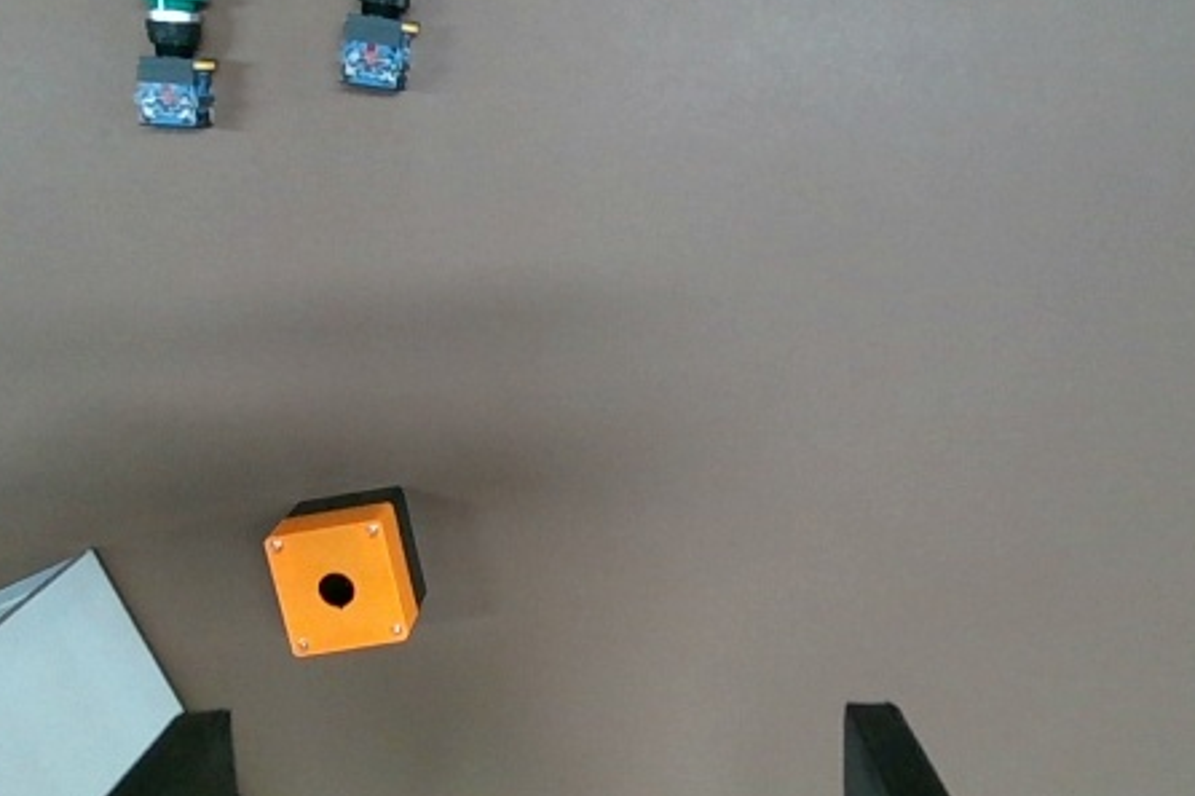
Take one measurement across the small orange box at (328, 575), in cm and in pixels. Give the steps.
Real size ≈ 8.3 cm
Opposite edges: (276, 585), (416, 561)
Size in pixels = sqrt((416 - 276)^2 + (585 - 561)^2) = 142 px
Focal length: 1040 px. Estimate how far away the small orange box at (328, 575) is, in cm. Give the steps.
Distance from the camera = focal length * real size / size in pixels = 1040 * 8.3 / 142 = 60.8 cm
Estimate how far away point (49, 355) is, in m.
0.65
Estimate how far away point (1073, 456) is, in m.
0.66
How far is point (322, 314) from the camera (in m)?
0.65
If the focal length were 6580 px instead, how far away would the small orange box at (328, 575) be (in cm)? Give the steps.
Distance from the camera = focal length * real size / size in pixels = 6580 * 8.3 / 142 = 384.6 cm
